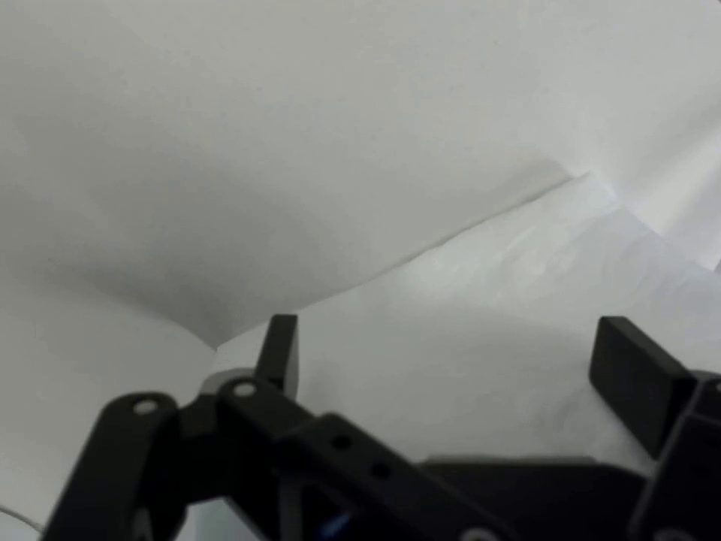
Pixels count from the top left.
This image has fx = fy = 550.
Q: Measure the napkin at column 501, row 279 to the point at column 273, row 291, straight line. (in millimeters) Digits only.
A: 103
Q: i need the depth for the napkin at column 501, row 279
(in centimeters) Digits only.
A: 23.6
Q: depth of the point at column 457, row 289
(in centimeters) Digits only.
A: 24.0
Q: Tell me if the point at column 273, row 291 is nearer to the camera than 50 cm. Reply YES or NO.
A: YES.
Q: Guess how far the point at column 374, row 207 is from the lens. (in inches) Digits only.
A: 9.5
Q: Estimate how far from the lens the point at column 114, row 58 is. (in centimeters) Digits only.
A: 21.3
